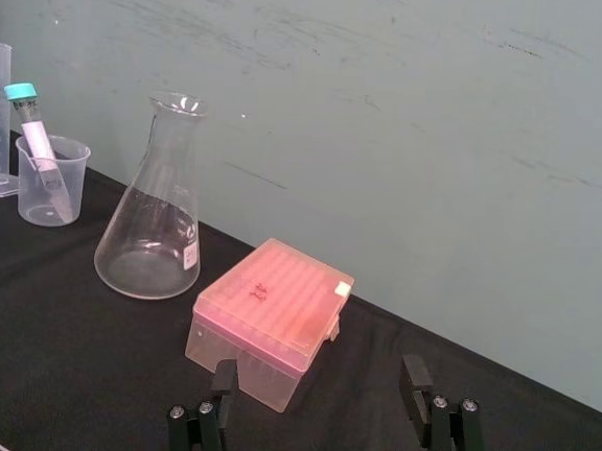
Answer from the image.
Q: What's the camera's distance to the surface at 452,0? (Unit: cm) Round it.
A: approx. 54 cm
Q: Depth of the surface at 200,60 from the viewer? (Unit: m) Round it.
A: approx. 0.68 m
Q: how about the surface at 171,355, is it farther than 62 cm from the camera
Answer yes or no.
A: no
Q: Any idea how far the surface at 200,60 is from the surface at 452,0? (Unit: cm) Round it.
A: approx. 40 cm
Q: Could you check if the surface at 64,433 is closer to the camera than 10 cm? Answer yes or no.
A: no
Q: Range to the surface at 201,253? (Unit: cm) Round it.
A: approx. 41 cm
